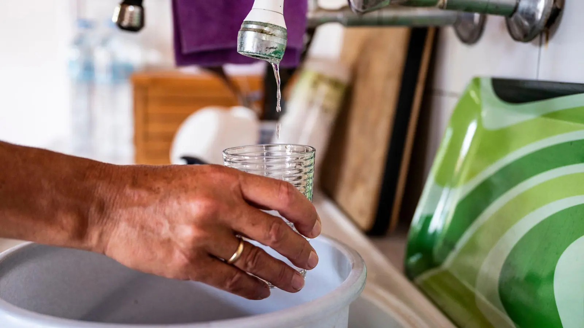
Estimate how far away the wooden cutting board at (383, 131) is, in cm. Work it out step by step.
Edge pixels: (398, 28), (360, 230)
True size: about 33.0 cm
Size in the image = sqrt((398 - 360)^2 + (230 - 28)^2) = 206 px
Focal length: about 460 px
Depth = focal length * true size / size in the image = 460 * 33.0 / 206 = 73.7 cm
